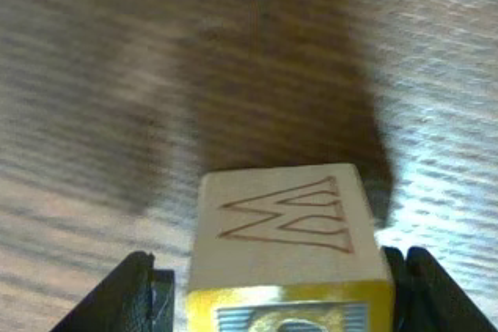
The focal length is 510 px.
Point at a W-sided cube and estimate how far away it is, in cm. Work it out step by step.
Pixel: (291, 290)
Opposite edges: (192, 271), (388, 271)
Size in the image = 388 - 192 = 196 px
Actual size ≈ 2.9 cm
Distance = focal length × actual size / size in the image = 510 × 2.9 / 196 = 7.5 cm
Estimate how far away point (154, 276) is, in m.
0.082
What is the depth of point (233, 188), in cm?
9.5
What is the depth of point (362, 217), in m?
0.084
